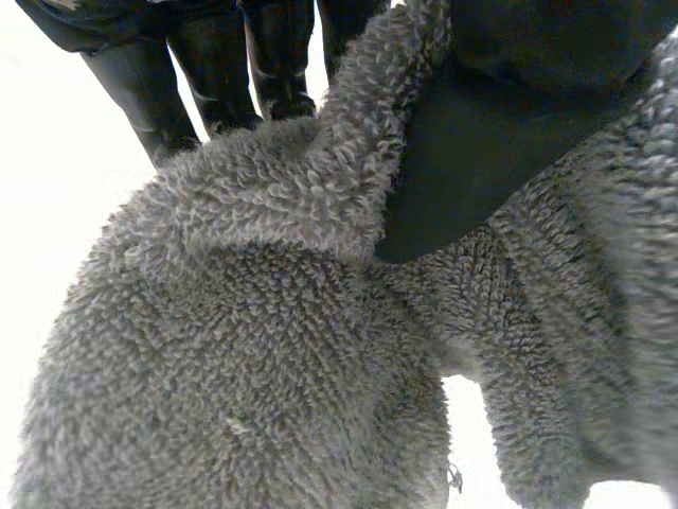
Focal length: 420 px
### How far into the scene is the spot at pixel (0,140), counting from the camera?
about 53.7 cm

